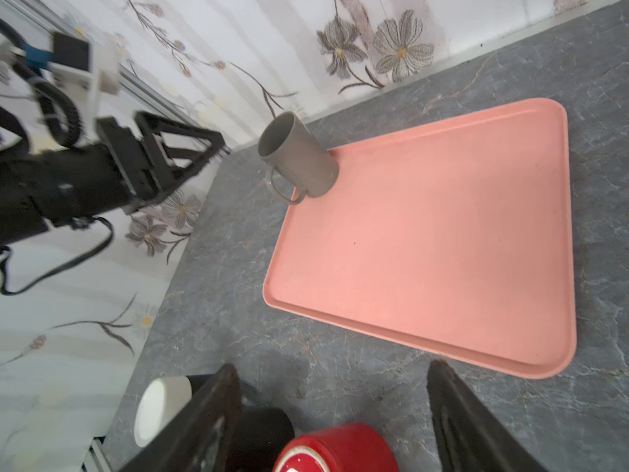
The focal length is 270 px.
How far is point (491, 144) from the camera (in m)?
0.31
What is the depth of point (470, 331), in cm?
25.1
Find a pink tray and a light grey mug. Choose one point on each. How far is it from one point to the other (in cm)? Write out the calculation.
Pink tray: at (427, 258), depth ~ 30.3 cm
Light grey mug: at (293, 154), depth ~ 38.3 cm
Difference across the image ~ 20.9 cm
Depth difference = 38.3 - 30.3 = 8.0 cm
Distance = sqrt(difference across the image**2 + depth difference**2) = sqrt(20.9**2 + 8.0**2) = 22.4 cm
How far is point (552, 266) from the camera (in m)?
0.23
